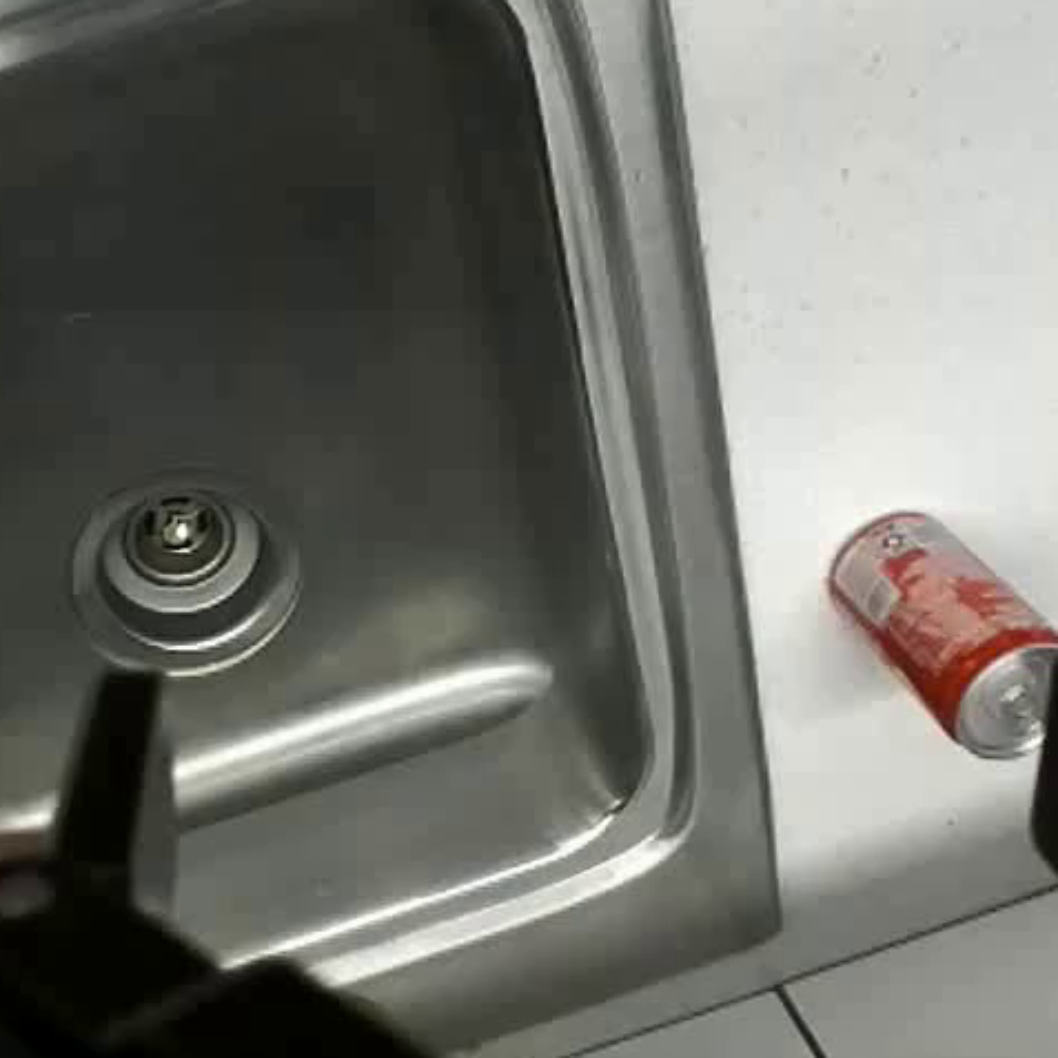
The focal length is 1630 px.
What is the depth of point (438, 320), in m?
0.728
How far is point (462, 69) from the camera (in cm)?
61.3
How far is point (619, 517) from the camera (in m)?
0.665
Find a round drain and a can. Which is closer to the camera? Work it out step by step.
Round drain: pixel (182, 562), depth ≈ 81.3 cm
Can: pixel (952, 622), depth ≈ 64.3 cm
Comparison: 64.3 < 81.3
Answer: can
